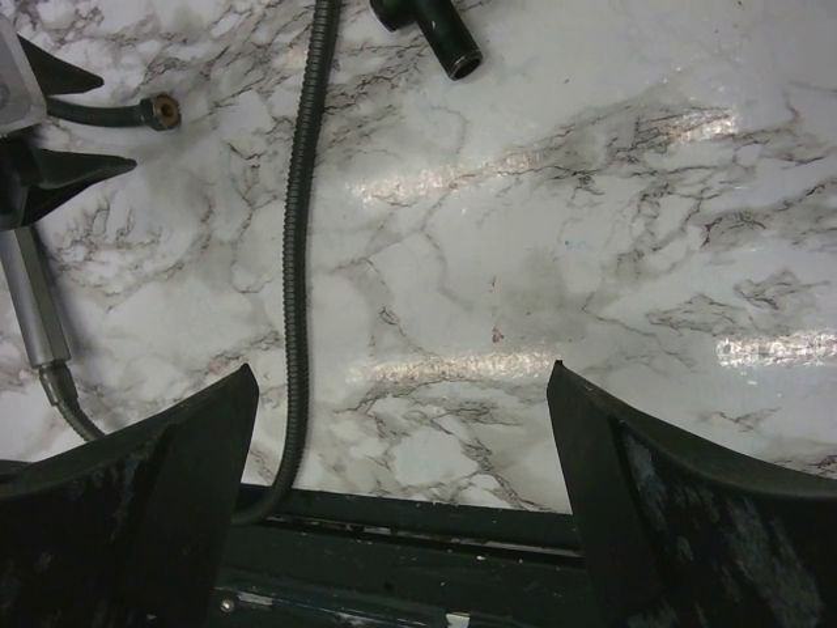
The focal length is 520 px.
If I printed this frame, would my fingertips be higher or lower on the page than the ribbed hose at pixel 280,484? higher
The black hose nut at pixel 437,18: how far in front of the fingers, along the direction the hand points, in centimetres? 19.5
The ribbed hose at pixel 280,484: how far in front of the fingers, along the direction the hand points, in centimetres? 6.3
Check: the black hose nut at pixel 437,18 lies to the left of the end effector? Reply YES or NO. NO
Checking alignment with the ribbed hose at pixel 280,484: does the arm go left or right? left
